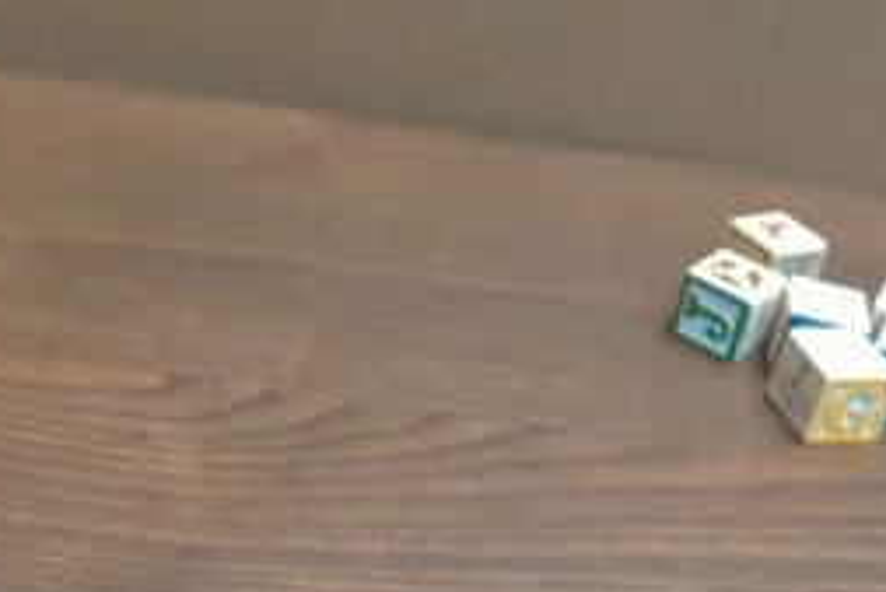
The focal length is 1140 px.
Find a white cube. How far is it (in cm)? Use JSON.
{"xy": [782, 243], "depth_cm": 47.6}
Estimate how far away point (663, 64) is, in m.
0.60
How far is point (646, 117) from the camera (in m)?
0.62
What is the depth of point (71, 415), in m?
0.38
